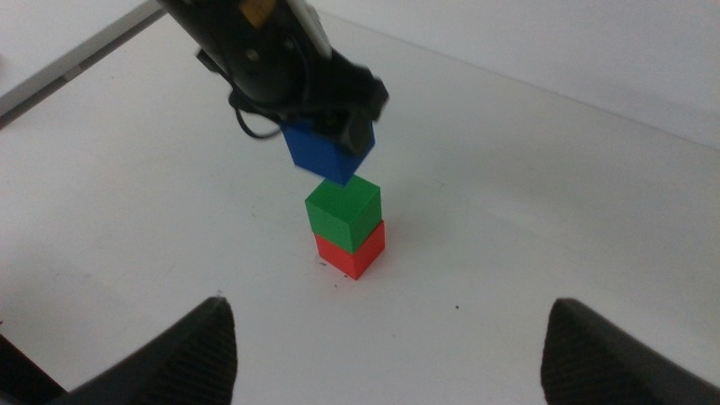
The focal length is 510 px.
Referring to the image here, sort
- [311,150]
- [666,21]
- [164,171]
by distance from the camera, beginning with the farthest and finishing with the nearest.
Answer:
1. [164,171]
2. [666,21]
3. [311,150]

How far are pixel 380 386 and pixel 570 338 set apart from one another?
15.09 inches

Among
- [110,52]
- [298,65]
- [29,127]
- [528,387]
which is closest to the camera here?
[298,65]

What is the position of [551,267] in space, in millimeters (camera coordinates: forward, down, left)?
(523, 67, -196)

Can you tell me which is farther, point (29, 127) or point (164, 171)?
point (29, 127)

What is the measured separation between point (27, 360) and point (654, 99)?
730mm

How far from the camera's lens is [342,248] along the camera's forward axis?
48.8 centimetres

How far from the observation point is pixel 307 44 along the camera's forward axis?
0.964 ft

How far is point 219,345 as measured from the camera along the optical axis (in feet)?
0.350

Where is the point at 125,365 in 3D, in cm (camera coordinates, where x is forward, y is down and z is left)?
(8.5, 2.7, 3.9)

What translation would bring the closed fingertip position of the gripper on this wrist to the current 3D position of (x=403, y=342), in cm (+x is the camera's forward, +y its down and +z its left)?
(36.4, 10.2, -3.4)

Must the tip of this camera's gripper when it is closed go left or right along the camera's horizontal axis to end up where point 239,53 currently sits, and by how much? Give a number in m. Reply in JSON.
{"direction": "left", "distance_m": 0.071}

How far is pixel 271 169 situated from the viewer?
0.612 metres

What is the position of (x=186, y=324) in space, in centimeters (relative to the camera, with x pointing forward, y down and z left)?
(10.0, 2.4, 3.4)

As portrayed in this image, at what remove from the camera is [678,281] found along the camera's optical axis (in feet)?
1.666

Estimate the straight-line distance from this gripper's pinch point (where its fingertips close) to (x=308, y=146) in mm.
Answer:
261

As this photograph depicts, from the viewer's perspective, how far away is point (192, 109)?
2.224ft

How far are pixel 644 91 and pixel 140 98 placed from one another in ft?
2.092

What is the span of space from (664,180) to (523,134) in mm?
163

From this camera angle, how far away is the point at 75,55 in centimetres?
78.3

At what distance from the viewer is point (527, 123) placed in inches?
25.15

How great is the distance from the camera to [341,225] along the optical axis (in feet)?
1.495

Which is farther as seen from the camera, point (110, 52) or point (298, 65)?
point (110, 52)

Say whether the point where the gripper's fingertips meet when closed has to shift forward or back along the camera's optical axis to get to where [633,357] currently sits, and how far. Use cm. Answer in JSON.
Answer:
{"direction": "back", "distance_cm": 3.0}

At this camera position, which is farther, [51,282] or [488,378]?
[51,282]

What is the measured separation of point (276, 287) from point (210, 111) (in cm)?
27.9

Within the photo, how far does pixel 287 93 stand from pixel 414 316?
0.277 meters
